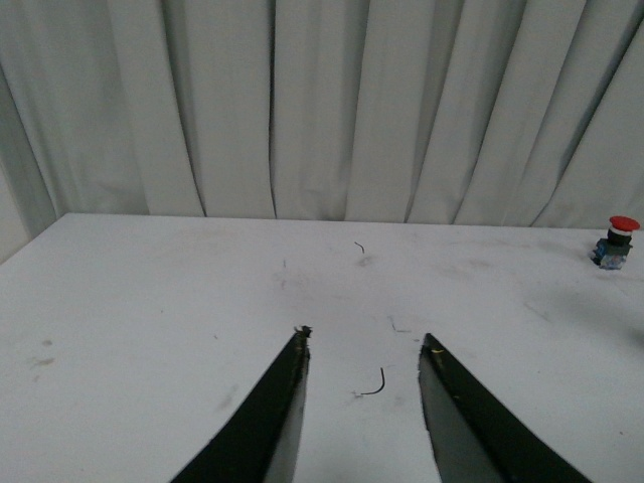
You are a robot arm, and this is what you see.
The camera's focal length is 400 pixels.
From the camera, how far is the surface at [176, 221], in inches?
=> 27.0 in
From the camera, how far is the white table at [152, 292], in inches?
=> 20.7 in
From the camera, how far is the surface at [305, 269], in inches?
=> 22.8 in
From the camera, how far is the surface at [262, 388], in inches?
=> 3.0 in
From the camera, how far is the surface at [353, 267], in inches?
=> 23.2 in
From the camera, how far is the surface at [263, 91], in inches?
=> 22.2 in
